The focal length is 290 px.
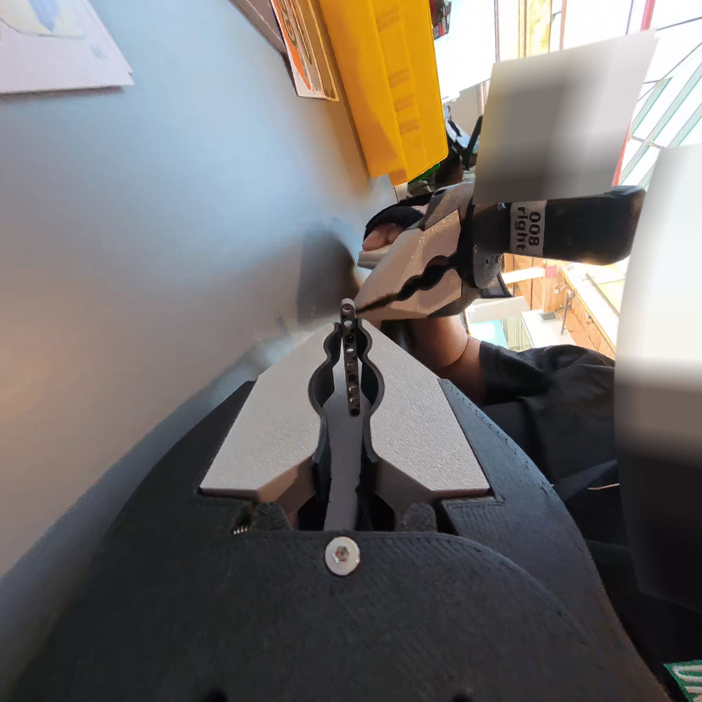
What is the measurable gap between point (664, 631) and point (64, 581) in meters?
0.344

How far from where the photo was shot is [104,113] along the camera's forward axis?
0.084 metres

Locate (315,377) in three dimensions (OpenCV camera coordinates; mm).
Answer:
(-12, 9, 97)

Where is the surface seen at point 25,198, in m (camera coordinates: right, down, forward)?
(-0.073, -0.034, 0.066)

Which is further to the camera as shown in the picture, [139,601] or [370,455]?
[370,455]

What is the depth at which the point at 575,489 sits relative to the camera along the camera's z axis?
0.915 feet

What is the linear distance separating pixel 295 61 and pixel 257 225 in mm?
161

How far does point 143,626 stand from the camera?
0.140 feet

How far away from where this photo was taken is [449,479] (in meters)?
0.066

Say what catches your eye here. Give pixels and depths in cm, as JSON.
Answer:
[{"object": "yellow plastic bin", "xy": [395, 87], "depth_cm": 33.4}]

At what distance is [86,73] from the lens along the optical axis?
81 millimetres

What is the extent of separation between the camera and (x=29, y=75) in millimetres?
69

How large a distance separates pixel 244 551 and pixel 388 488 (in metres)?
0.034

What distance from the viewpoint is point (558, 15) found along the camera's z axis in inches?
167.76

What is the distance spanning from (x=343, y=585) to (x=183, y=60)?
17.9 centimetres

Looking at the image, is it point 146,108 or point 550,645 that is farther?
point 146,108

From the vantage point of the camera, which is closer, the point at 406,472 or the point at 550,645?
the point at 550,645

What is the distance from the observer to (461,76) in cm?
297.0
